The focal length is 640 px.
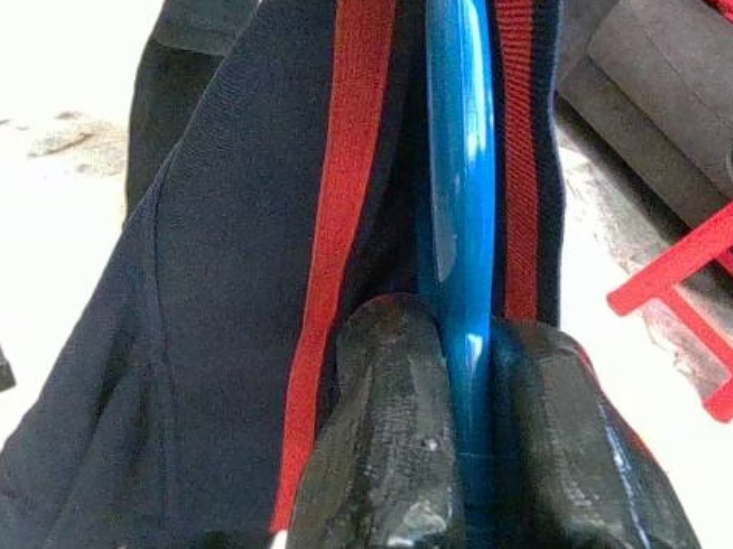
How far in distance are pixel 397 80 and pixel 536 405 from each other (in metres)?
0.06

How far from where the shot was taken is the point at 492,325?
8.3 centimetres

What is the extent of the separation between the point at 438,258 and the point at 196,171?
0.228 feet

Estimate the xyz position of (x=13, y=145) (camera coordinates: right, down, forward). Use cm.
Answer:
(-50.3, -18.4, 92.7)

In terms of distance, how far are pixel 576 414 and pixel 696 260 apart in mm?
1153

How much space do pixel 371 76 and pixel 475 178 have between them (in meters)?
0.03

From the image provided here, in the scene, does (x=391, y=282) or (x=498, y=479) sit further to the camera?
(x=391, y=282)

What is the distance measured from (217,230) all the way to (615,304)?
3.873 ft

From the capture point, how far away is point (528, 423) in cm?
6.6

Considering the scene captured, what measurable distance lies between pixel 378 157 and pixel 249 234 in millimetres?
41

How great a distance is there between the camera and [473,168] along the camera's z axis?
0.08m

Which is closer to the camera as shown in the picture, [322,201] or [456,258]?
[456,258]

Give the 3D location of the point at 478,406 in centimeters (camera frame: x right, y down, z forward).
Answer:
(1.4, 1.6, 7.7)

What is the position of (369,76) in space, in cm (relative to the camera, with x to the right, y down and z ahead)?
(0.1, -3.2, 10.2)

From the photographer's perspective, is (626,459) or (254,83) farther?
(254,83)

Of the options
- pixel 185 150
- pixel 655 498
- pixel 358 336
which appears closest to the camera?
pixel 655 498

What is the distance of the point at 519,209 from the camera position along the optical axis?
10.1 cm

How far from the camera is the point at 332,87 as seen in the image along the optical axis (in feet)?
0.37

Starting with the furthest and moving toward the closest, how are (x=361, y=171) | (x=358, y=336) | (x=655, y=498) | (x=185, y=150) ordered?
(x=185, y=150) > (x=361, y=171) > (x=358, y=336) > (x=655, y=498)

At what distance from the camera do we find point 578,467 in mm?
60

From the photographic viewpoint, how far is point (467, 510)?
0.236 ft

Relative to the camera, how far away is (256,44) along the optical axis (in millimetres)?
115

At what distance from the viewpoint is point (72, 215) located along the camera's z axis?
35.67 inches
